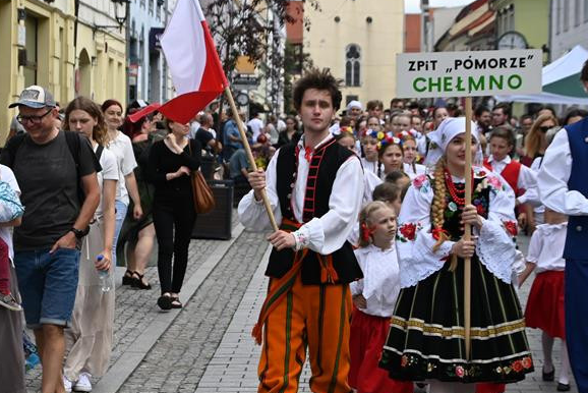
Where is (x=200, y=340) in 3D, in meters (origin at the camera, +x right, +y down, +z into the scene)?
(-0.76, 1.17, 10.91)

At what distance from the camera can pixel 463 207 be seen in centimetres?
694

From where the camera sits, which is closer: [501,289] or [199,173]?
[501,289]

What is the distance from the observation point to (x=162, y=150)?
42.5ft

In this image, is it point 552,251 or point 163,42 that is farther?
point 552,251

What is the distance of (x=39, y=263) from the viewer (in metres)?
7.50

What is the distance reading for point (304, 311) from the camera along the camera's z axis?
653 centimetres

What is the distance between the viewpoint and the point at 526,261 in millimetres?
9469

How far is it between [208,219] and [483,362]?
42.7 ft

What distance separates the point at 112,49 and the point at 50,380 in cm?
2939

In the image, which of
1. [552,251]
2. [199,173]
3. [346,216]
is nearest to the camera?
[346,216]

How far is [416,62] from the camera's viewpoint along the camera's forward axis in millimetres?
7447

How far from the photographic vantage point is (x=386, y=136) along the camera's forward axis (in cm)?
1339

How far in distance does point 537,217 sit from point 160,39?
5.17 m

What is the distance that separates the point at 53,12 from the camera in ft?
91.5

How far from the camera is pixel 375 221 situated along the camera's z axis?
7.88 m

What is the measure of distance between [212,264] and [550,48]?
41617mm

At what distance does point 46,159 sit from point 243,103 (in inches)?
1277

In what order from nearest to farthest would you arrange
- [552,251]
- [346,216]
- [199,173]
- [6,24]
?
[346,216] < [552,251] < [199,173] < [6,24]

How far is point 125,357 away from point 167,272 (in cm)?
300

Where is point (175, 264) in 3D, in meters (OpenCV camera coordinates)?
(-1.13, 0.64, 12.77)

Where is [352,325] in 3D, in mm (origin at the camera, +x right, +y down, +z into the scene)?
(342, 751, 7831)
